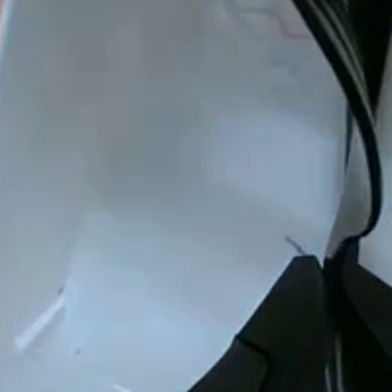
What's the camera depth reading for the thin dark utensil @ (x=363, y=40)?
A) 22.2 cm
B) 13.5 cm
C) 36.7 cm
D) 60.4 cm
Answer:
B) 13.5 cm
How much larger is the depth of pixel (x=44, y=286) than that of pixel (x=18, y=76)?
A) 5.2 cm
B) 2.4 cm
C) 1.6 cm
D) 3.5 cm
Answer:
D) 3.5 cm
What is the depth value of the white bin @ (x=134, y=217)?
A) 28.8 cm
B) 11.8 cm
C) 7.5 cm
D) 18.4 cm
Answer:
D) 18.4 cm
